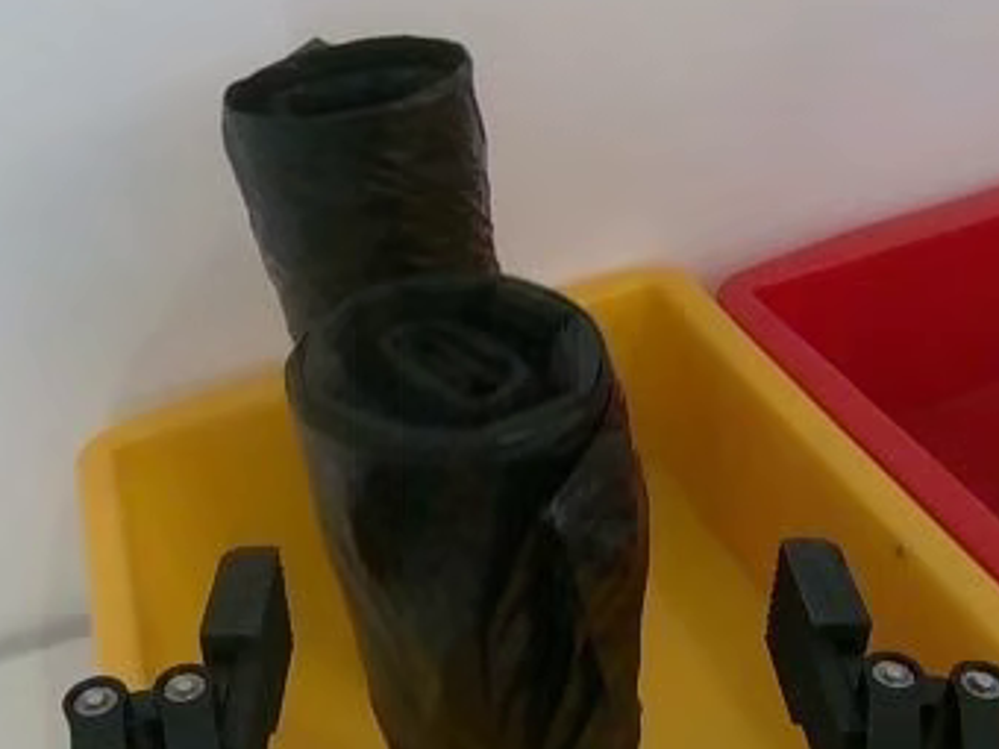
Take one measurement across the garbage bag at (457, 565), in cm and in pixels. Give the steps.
Real span ~ 4.5 cm
Opposite edges: (341, 590), (645, 525)
Span in the image = sqrt((645 - 341)**2 + (590 - 525)**2) = 311 px
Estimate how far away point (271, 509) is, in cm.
35.3
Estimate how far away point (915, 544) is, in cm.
25.0
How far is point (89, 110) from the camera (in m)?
0.287
